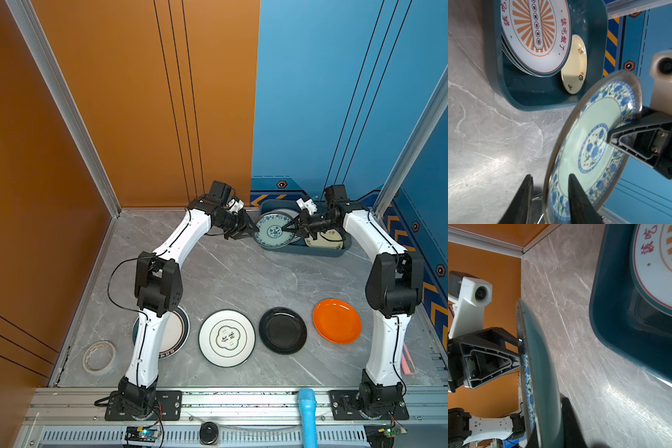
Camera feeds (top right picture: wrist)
how much further forward from the gripper tips to the cream plate seen at (575, 64)
I need it in centimetres. Roughly is fine. Return JSON.

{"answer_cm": 35}

Determine if the end effector, advanced 15 cm along its pointing direction, would still be short of the sunburst plate seen at (537, 35). Return JSON.

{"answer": true}

how much sideways and how much vertical for the gripper to target the sunburst plate seen at (537, 35)
I need it in centimetres. Roughly is fine. Return JSON. Use signs: + is right and up.

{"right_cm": -2, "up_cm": 10}

Could you tell me how far to the left or right the cream plate seen at (575, 64) is from the fingers, in centimetres? Roughly is fine. Return JSON. Use signs: + is right.

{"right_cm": 8}

In the image, to point at the cream plate seen at (575, 64), up or down for the end effector? Return JSON.

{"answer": "up"}

